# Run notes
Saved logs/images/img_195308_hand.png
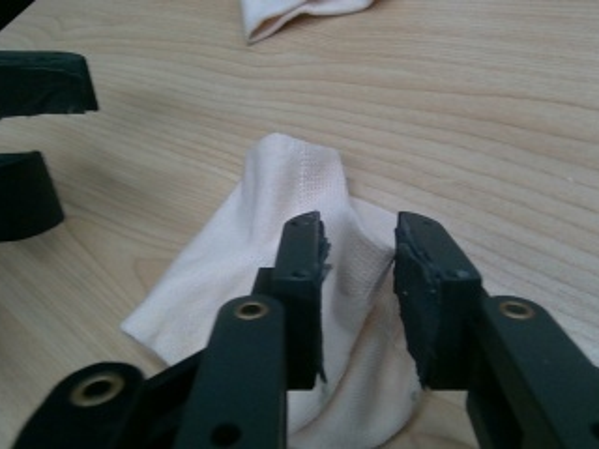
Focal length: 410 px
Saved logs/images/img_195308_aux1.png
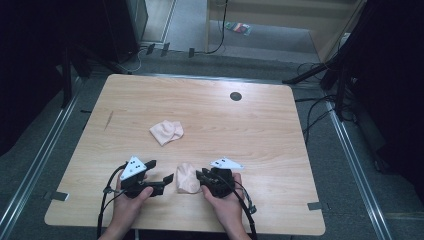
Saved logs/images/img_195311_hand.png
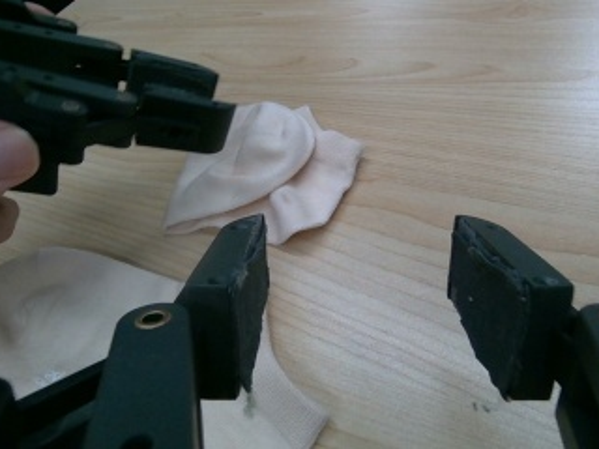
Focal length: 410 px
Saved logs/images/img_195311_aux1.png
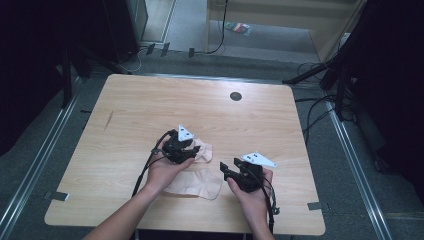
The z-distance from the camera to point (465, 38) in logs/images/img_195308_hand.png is 0.177 m.
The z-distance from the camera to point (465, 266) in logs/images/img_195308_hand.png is 0.073 m.
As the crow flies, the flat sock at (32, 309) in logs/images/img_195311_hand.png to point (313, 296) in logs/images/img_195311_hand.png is 0.152 m.
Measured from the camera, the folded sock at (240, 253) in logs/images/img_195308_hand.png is 0.129 m away.
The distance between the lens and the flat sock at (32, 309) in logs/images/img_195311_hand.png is 0.220 m.
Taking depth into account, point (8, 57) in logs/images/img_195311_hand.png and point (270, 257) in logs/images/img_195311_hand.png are 0.130 m apart.
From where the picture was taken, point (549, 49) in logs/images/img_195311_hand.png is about 0.219 m away.
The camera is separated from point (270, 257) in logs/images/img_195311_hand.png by 0.194 m.
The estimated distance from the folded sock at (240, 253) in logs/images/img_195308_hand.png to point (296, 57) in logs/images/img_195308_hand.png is 0.128 m.
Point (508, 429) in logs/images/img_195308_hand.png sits 0.061 m from the camera.
